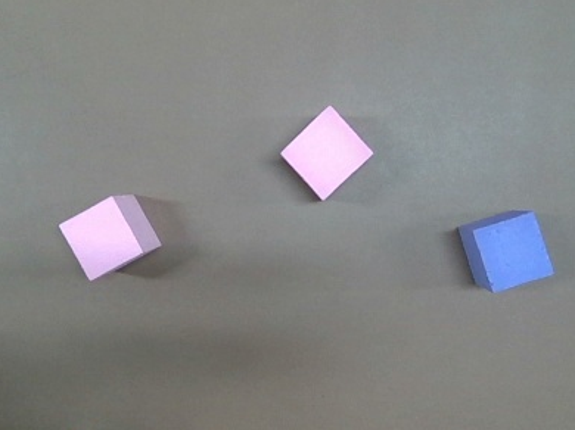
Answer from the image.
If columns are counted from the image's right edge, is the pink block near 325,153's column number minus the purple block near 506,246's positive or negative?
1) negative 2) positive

2

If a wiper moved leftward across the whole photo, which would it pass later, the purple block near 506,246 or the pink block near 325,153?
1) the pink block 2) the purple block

1

